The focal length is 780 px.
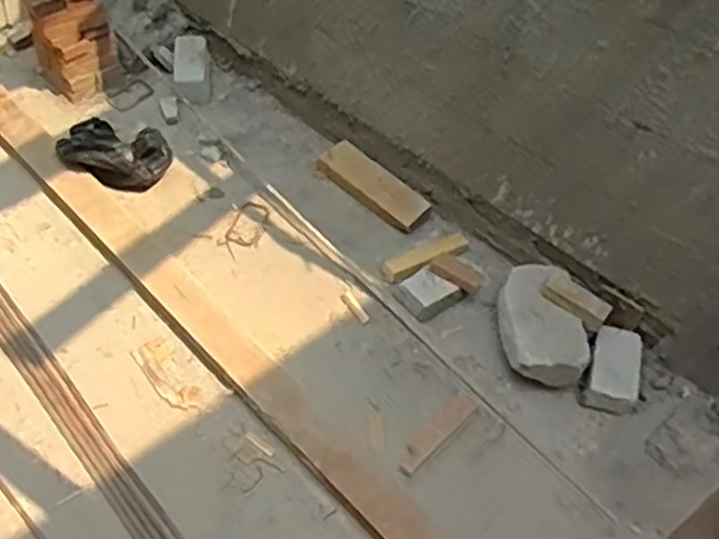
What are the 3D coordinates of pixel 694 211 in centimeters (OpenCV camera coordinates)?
(65.6, -11.4, 161.3)

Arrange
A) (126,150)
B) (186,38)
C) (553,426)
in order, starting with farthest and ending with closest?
(186,38) > (126,150) > (553,426)

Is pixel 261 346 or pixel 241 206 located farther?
pixel 241 206

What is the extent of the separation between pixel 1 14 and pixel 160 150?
72.9 centimetres

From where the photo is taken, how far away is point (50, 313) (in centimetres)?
177.5

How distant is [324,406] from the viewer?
5.565 feet

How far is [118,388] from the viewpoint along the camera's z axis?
66.06 inches

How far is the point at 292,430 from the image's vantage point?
1.64 m

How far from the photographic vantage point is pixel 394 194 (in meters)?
2.09

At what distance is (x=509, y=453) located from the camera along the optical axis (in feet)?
5.57

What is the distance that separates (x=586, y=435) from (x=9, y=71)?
77.30 inches

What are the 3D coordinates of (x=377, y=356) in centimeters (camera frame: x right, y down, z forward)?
(4.1, 20.2, 182.1)

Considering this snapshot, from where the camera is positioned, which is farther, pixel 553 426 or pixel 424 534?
pixel 553 426

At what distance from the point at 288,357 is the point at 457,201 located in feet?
2.04

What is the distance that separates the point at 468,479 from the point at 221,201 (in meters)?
0.97

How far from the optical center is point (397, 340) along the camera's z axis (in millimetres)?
1863

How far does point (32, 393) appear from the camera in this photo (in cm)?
161.4

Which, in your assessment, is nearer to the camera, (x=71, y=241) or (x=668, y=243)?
(x=668, y=243)

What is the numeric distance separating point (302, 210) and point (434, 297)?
0.45 m

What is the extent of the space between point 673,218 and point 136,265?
1.20m

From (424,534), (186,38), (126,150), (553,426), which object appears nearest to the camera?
(424,534)

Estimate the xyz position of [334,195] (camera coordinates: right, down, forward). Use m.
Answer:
(-0.070, -0.205, 2.180)

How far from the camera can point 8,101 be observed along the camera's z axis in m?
2.08
